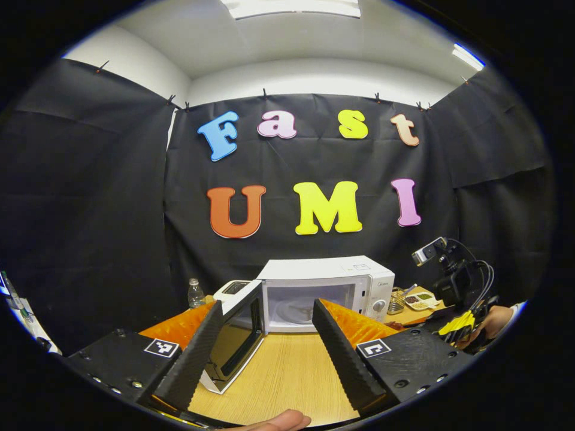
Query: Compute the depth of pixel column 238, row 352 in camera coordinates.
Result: approx. 32.3 centimetres
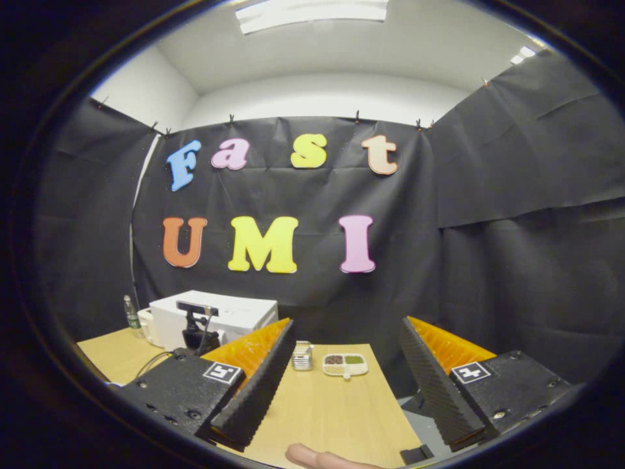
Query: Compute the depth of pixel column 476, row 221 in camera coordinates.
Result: approx. 67.1 centimetres
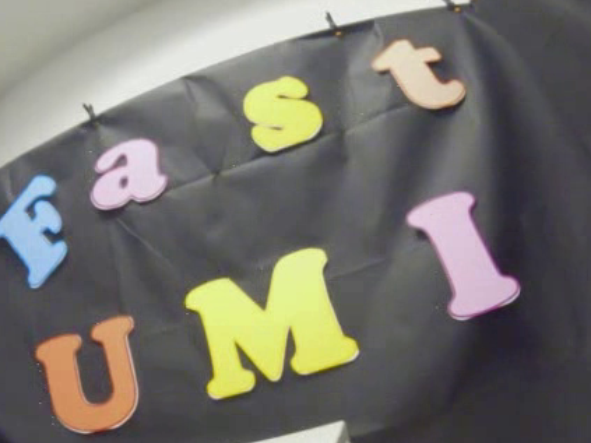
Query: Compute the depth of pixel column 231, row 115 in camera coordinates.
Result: approx. 123.7 centimetres
